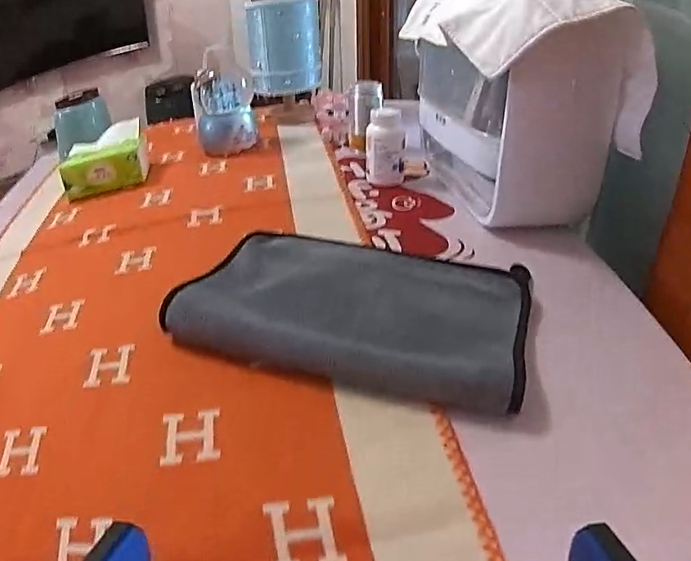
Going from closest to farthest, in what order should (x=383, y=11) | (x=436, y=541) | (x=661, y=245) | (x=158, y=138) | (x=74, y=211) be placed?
(x=436, y=541) → (x=661, y=245) → (x=74, y=211) → (x=158, y=138) → (x=383, y=11)

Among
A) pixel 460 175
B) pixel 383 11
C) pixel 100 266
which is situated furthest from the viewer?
pixel 383 11

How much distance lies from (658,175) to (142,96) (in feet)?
7.185

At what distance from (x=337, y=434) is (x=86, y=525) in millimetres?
186

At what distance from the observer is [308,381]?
0.375m

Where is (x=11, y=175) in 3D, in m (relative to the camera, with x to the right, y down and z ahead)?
(-1.684, -0.622, 2.114)

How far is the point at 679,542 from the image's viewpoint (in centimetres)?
24.1

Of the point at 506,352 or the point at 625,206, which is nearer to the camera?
the point at 506,352

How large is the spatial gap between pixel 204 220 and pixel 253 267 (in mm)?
160

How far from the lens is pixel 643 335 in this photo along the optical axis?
0.416 meters

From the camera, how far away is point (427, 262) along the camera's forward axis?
490 millimetres

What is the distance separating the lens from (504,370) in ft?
1.119

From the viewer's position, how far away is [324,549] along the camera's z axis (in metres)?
0.260

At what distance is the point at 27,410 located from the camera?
1.164ft

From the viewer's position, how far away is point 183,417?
0.347m

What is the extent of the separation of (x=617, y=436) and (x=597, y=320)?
14.1 cm

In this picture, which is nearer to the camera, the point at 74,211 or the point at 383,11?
the point at 74,211

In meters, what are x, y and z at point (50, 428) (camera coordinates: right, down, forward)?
(-0.239, 0.107, 0.339)

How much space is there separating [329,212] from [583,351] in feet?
1.112

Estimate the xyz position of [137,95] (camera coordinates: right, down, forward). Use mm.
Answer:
(-953, -902, 2095)

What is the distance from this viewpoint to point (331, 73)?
2.055 meters

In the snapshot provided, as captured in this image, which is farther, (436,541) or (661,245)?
(661,245)

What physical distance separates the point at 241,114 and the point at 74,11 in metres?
1.708
